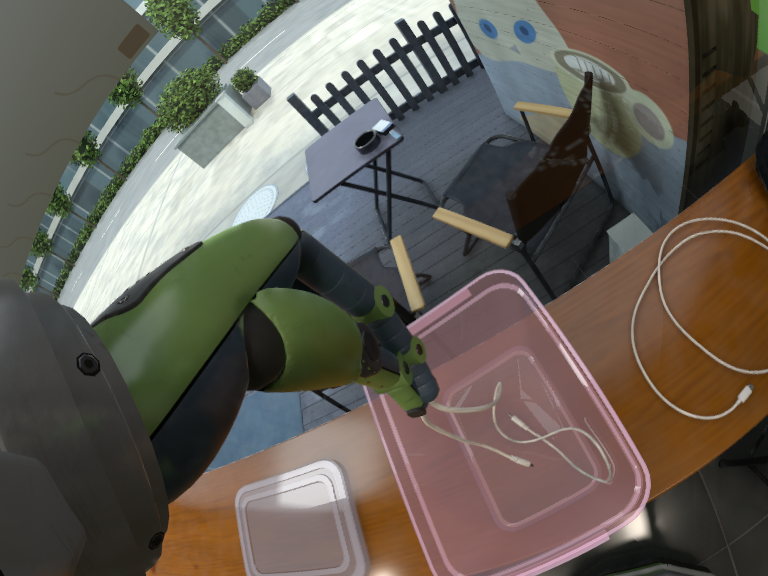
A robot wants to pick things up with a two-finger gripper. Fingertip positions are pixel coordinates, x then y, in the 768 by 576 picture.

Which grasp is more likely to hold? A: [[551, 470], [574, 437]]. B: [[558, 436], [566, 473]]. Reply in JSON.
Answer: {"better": "A", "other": "finger_hits_object"}

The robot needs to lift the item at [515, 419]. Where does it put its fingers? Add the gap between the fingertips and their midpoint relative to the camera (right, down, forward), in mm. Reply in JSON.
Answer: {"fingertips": [[546, 456], [563, 421]], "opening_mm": 46, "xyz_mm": [204, 180, 363]}

